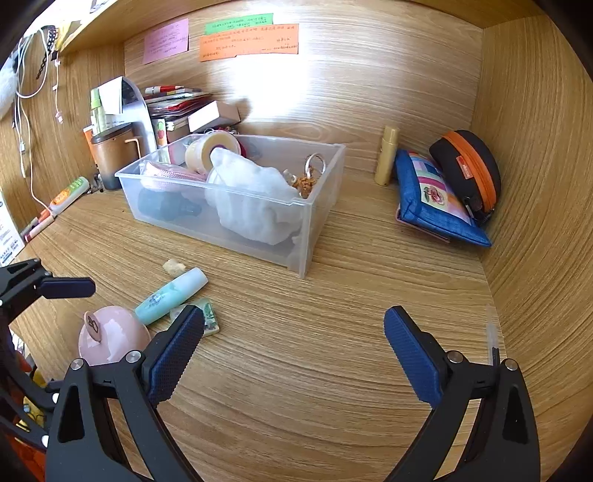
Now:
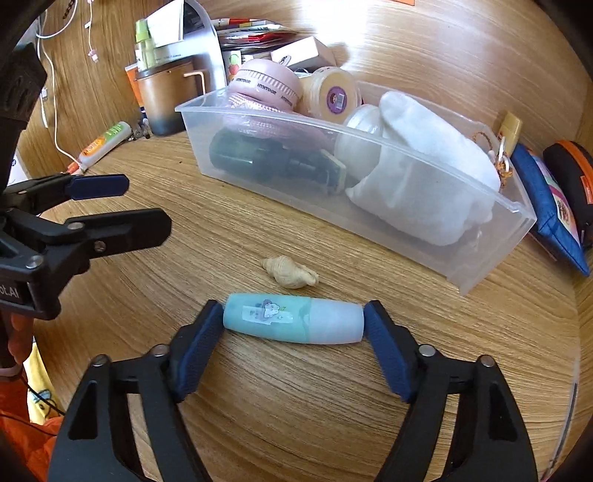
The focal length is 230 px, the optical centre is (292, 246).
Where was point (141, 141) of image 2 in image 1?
[96, 194]
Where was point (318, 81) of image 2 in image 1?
[200, 145]
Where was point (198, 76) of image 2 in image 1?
[135, 142]
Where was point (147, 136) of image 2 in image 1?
[101, 190]
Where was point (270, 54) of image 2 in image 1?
[187, 118]
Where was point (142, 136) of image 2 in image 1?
[98, 190]
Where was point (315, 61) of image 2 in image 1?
[219, 120]
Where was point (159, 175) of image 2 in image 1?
[109, 221]
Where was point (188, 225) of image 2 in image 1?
[125, 252]
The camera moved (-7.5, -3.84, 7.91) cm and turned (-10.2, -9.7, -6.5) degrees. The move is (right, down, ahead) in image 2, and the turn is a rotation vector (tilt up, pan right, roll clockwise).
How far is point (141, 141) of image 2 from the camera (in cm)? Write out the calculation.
Same point in image 1: (96, 194)
Lens distortion: too large to triangulate
Depth by eye ≈ 28.0 cm
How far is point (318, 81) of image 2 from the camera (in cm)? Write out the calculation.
Same point in image 1: (200, 145)
Lens distortion: too large to triangulate
Depth by eye ≈ 15.7 cm
